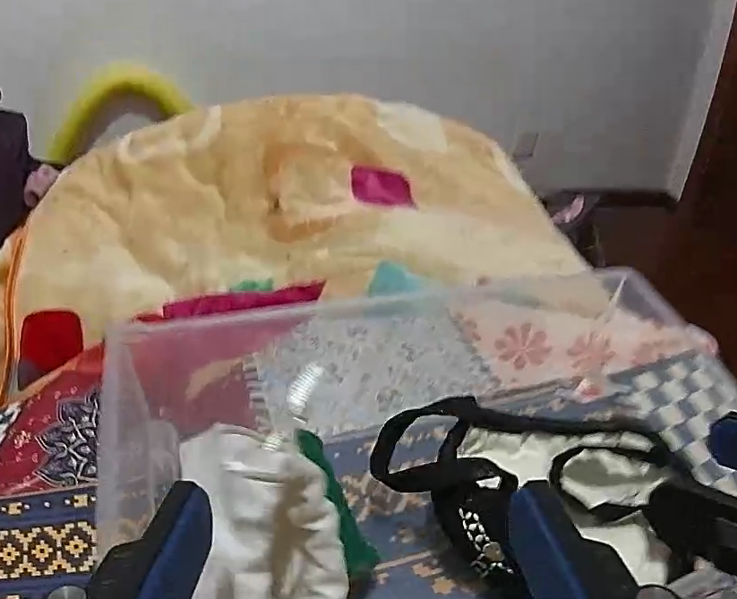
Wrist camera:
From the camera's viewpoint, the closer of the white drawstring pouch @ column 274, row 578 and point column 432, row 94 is the white drawstring pouch @ column 274, row 578.
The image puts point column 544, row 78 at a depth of 172 centimetres.
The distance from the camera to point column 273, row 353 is 23 centimetres.
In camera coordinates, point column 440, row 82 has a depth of 162 centimetres.
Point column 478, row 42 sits 157 centimetres from the camera.
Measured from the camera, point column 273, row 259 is 61 centimetres away.
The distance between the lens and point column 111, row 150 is 71 centimetres.
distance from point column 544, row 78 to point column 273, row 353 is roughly 180 centimetres
